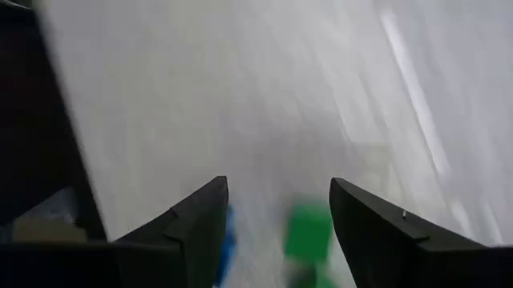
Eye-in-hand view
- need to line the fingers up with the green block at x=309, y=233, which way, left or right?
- Right.
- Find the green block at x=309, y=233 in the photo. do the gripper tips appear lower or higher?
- Higher.
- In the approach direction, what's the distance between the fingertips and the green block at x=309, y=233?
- Around 4.5 centimeters.
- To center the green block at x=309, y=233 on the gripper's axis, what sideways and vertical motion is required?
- Right 2.5 centimeters; down 6.1 centimeters.
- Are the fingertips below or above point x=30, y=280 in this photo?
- Above.
